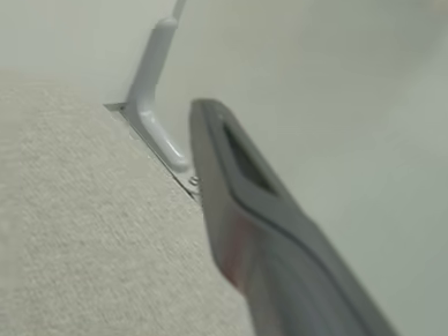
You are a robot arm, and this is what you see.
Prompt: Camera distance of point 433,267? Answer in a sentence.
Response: I'd say 1.24m.

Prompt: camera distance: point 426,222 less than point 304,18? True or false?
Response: True.

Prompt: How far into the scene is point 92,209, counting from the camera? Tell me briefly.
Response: 0.31m.

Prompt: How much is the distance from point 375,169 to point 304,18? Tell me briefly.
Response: Roughly 0.71m.

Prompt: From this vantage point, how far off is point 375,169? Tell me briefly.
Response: 1.44m or so.

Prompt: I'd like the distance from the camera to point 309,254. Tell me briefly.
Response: Maybe 0.08m.

